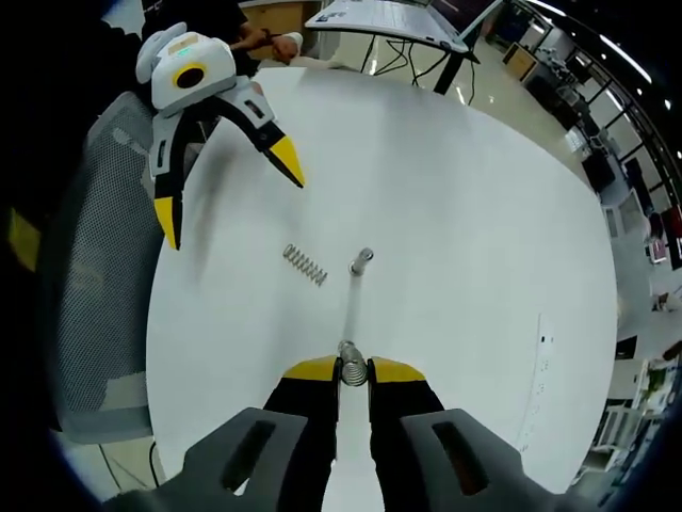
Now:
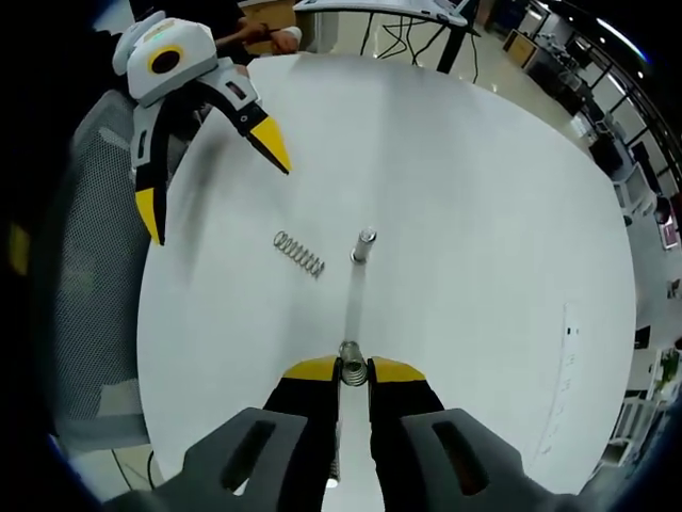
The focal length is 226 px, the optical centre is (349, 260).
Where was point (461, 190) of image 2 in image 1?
[451, 210]
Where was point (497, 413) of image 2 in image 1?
[478, 412]
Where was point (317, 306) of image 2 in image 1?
[319, 311]
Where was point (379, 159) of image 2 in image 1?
[378, 179]
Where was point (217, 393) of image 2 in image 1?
[223, 388]
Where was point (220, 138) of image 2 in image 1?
[229, 147]
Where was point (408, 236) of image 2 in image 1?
[401, 251]
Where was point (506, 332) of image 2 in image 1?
[487, 338]
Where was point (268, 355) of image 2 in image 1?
[273, 354]
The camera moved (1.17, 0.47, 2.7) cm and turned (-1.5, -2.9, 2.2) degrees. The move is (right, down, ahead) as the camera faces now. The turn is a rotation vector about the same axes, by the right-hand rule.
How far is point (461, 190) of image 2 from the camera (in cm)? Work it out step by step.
Same point in image 1: (451, 210)
Lens distortion: too large to triangulate
Depth ≈ 23.7 cm
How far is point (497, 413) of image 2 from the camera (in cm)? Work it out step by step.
Same point in image 1: (478, 412)
Lens distortion: too large to triangulate
Depth ≈ 17.5 cm
